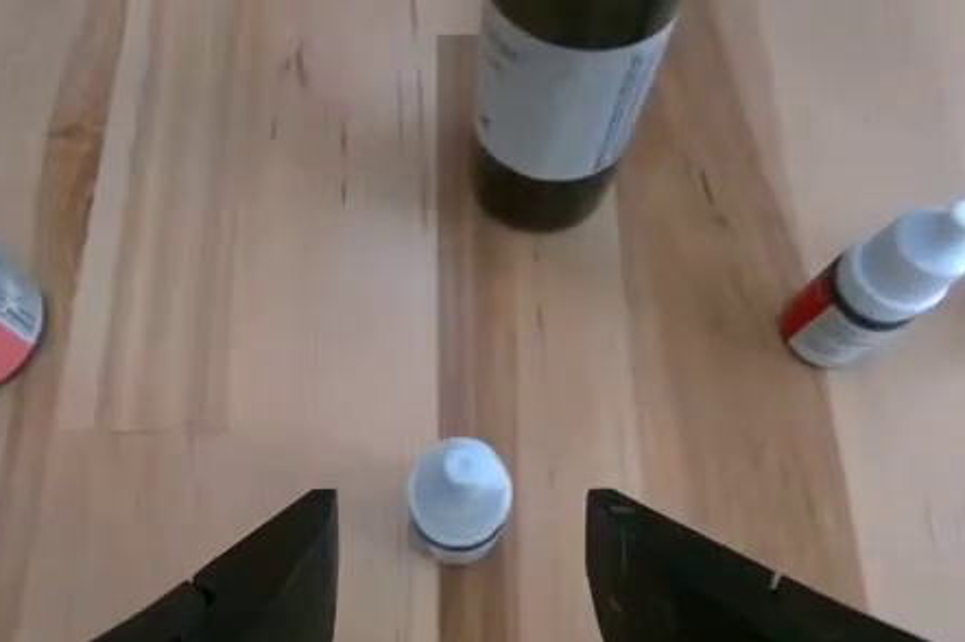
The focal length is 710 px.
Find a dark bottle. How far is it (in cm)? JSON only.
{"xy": [568, 51], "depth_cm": 11.8}
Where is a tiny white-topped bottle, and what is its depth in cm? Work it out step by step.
Position in the image: (887, 280)
Edge pixels: (865, 242), (914, 316)
Span in pixels = √((914 - 865)² + (316 - 242)²) = 89 px
Real span ≈ 1.7 cm
Distance from the camera = focal length · real span / span in pixels = 710 · 1.7 / 89 = 13.6 cm
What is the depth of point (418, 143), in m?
0.182
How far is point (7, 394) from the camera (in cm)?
16.3
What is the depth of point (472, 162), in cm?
16.9
